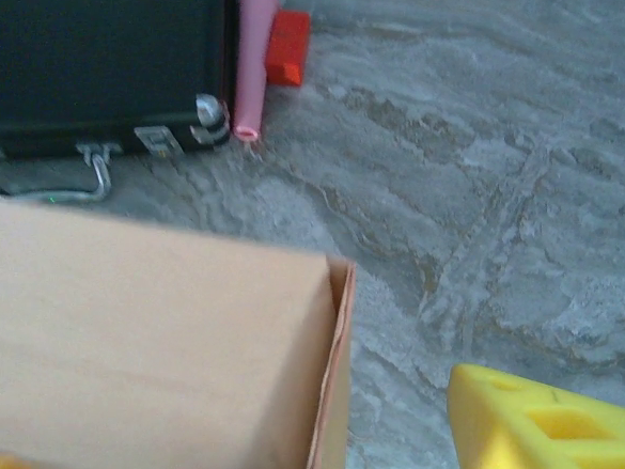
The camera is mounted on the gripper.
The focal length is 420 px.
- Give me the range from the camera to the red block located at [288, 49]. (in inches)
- 14.1 inches from the camera.
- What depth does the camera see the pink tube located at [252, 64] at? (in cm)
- The camera is 35.6 centimetres from the pink tube located at [252, 64].
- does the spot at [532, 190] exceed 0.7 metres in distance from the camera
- Nope
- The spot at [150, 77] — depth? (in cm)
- Roughly 31.2 centimetres from the viewpoint.
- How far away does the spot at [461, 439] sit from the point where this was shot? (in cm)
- Its depth is about 8.7 centimetres.
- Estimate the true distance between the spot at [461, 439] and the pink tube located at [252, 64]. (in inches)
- About 13.4 inches, straight-line.
